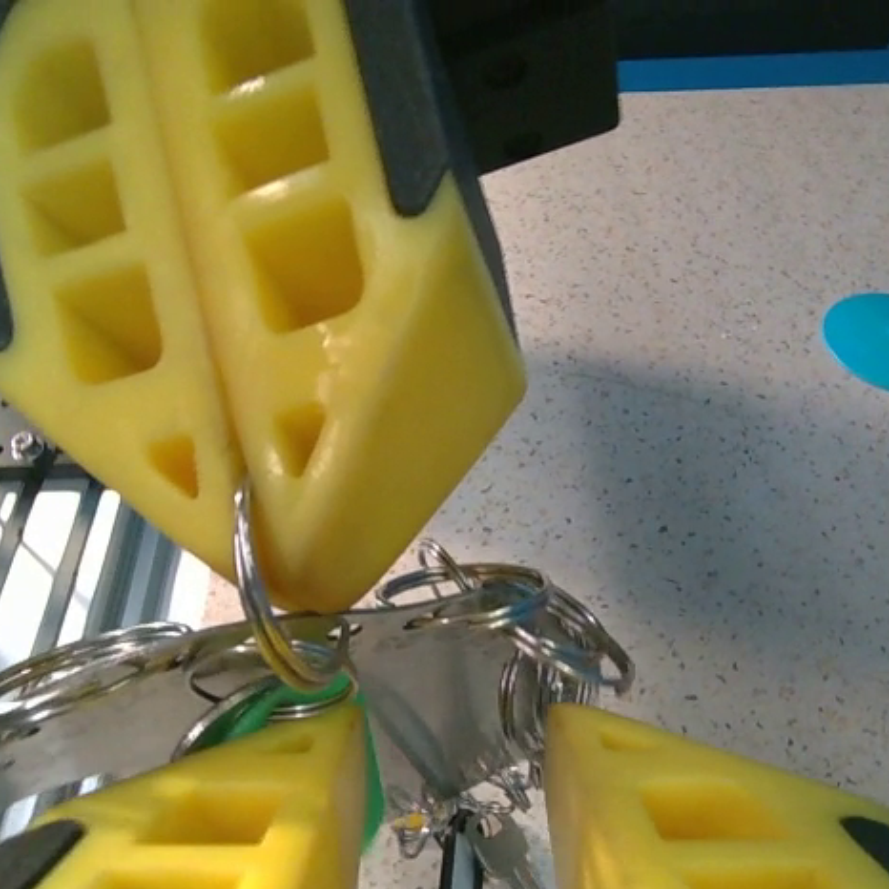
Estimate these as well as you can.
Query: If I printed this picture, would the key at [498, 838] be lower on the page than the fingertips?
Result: Yes.
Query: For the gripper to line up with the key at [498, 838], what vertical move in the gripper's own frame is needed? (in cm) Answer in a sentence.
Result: To bring the jaws onto the key at [498, 838] vertically in the wrist view, the gripper should travel 14.2 cm down.
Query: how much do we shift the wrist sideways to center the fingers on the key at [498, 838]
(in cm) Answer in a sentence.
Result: Relative to the jaws, the side-to-side position of the key at [498, 838] is 1.6 cm to the right.
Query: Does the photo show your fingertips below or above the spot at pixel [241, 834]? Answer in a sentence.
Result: In the photo, the fingertips are above the spot at pixel [241, 834].
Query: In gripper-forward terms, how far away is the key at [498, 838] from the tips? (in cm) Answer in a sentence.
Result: Looking down the gripper's axis, the fingertips are behind the key at [498, 838] by 9.4 cm.
